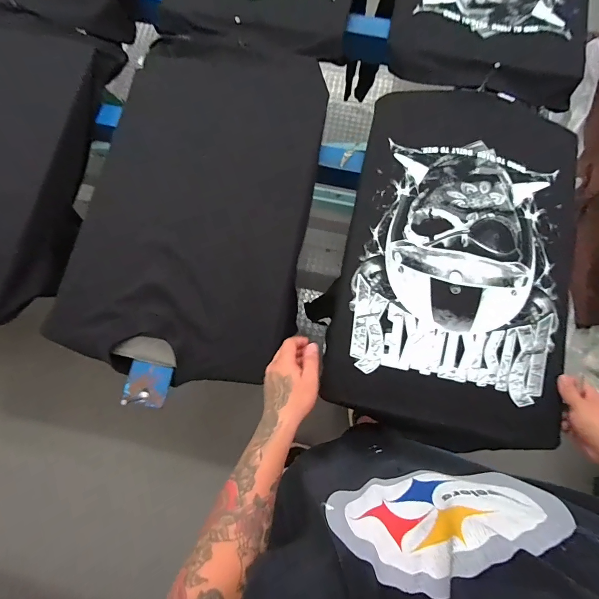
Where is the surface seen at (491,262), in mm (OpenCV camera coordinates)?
(355, -68, 617)

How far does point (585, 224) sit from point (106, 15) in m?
1.81

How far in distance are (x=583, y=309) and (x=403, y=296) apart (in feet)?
4.29

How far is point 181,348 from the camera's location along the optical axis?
59.2 centimetres

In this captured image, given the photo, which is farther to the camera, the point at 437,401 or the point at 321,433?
the point at 321,433

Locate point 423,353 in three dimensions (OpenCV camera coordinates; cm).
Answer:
(21.8, 9.5, 59.0)

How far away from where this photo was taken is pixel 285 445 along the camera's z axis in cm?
45.3

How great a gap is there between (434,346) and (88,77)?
87.9 centimetres

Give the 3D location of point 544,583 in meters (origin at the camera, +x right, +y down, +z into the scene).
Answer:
(0.144, 0.166, 0.196)

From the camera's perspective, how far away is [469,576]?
0.708ft

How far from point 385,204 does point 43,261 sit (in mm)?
695

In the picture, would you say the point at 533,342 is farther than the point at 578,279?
No

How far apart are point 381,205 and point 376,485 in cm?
47.2

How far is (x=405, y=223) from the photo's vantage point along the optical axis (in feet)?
2.08

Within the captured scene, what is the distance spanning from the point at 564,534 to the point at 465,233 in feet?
1.63

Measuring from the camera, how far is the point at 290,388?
487mm

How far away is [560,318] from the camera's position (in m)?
0.59

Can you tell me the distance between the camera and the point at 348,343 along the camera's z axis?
23.28 inches

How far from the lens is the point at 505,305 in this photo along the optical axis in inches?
23.78

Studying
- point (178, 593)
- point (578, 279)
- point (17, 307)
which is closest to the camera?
point (178, 593)

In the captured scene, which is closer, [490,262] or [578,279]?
[490,262]

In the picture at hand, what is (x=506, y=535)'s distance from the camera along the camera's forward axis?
24.2cm

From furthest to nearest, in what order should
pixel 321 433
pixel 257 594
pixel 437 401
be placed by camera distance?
1. pixel 321 433
2. pixel 437 401
3. pixel 257 594
